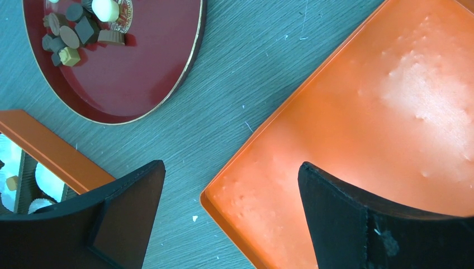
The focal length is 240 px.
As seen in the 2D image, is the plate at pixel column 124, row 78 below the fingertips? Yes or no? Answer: no
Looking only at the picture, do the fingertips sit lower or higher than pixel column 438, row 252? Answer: higher
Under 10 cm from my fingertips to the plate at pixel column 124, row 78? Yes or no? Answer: no
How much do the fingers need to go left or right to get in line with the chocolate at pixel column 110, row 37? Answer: left: 15 cm
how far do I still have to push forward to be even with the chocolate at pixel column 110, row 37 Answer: 21 cm
